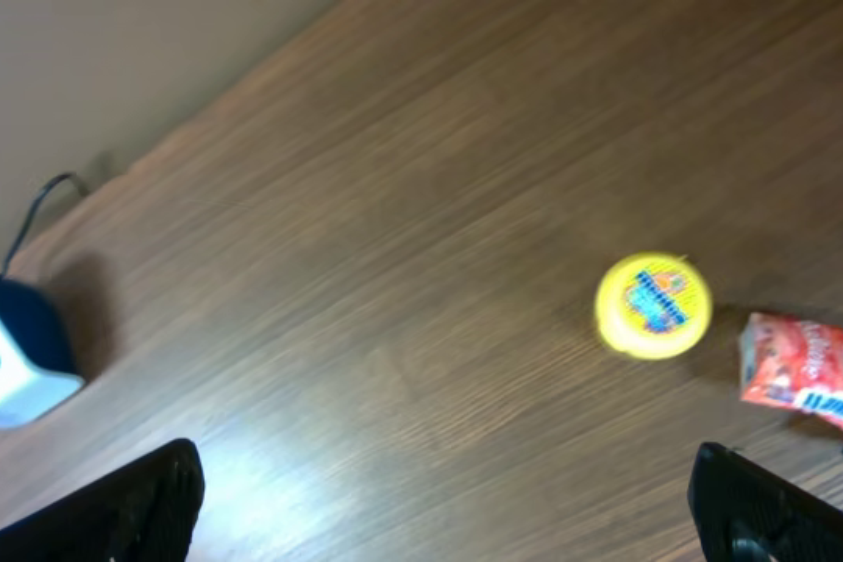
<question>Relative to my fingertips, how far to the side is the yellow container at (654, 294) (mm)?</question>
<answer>The left-right offset of the yellow container with respect to the end effector is 121 mm to the right.</answer>
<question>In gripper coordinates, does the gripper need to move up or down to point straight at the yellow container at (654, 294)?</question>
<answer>For pointing at the yellow container at (654, 294), the required vertical shift in the gripper's frame is down.</answer>
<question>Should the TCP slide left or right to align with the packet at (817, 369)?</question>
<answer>The packet at (817, 369) is positioned to the gripper's right.</answer>
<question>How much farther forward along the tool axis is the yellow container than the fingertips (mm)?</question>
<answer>Depth-wise, along the approach, the yellow container lies in front of the fingers by 196 mm.</answer>
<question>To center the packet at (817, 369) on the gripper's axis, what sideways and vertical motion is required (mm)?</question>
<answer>In the tool frame, pointing the fingers straight at the packet at (817, 369) calls for a shift of 210 mm to the right and 94 mm down.</answer>
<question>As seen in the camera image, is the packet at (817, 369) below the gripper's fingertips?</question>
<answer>No.</answer>
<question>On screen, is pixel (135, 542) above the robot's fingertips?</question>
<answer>No.</answer>
